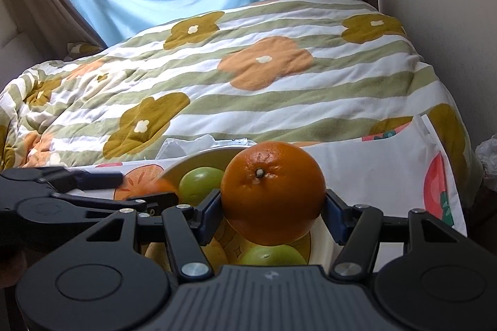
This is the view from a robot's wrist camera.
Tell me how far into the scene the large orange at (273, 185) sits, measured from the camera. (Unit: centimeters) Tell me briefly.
The large orange at (273, 185) is at a depth of 11.3 cm.
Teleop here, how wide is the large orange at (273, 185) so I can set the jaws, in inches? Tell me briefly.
A gripper closing on the large orange at (273, 185) needs an opening of about 2.0 in.
